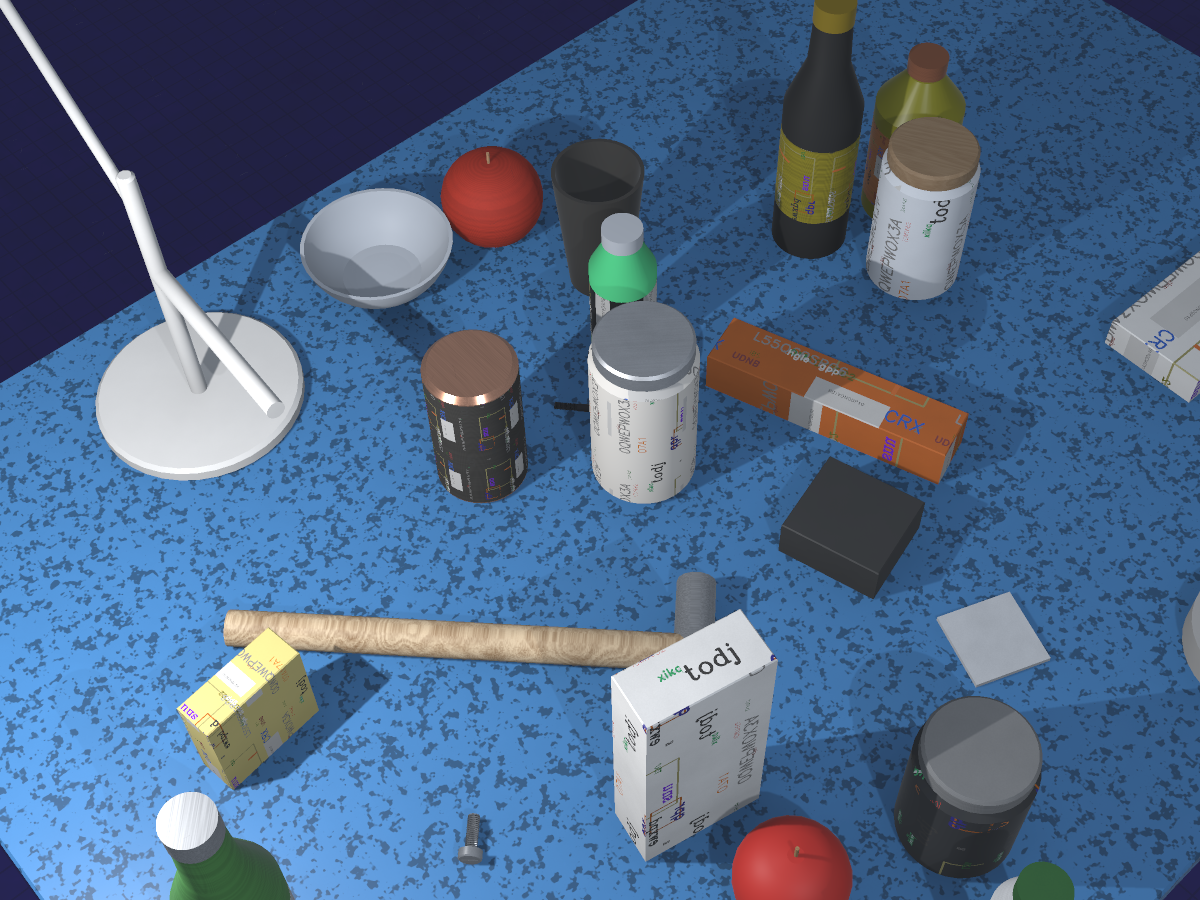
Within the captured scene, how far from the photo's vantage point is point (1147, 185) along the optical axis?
4.436 feet

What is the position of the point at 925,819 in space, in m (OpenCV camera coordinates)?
(0.191, 0.217, 0.962)

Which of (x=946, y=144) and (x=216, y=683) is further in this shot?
(x=946, y=144)

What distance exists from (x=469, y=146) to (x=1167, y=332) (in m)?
0.59

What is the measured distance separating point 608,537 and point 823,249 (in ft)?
1.04

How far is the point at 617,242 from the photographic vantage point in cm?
115.3

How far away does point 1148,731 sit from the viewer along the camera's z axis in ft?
3.48

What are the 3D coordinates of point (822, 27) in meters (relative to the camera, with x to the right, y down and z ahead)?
(0.156, -0.296, 1.147)

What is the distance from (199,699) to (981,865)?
1.589 ft

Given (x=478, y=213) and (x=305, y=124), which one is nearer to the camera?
(x=478, y=213)

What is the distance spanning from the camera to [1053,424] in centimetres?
120.9

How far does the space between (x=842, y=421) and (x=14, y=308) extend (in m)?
1.61

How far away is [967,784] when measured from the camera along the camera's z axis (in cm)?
92.7

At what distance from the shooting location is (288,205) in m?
2.51

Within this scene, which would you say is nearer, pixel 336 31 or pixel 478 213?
pixel 478 213

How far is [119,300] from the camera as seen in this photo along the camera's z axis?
2405mm

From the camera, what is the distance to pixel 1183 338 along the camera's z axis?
1.22 metres
